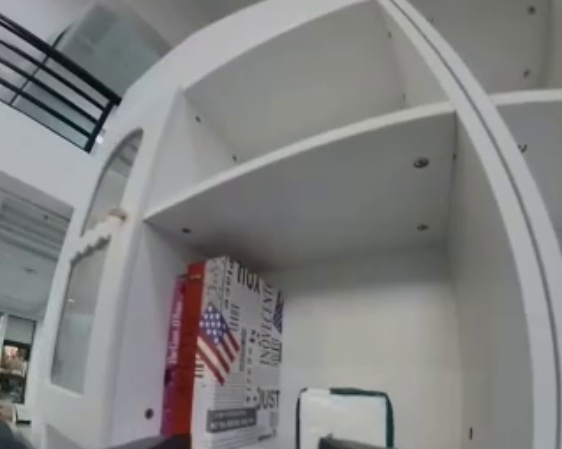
Between the point at 71,117 and the point at 64,171, what's closest to the camera? Reply in plain English.
I'd say the point at 64,171.
distance camera the point at 25,338
Reply in plain English.
It's about 3.60 meters away.
What's the range from the camera to the point at 365,201? Reply in plain English.
I'd say 0.33 meters.
how far apart the point at 303,307 and the point at 25,338
Reply in plain English.
The distance is about 6.26 meters.
Which of the two, the point at 303,307 or the point at 50,194, is further from the camera? Reply in plain English.
The point at 50,194, it's more distant.
More than 0.78 meters between the camera and the point at 233,300?
no
Please estimate how far the point at 64,171 lies from the point at 365,201. Reply in plain English.
The distance is about 1.96 meters.
Could you work out the distance between the point at 71,117 and the point at 50,194? Reply in plain English.
I'd say 0.84 meters.
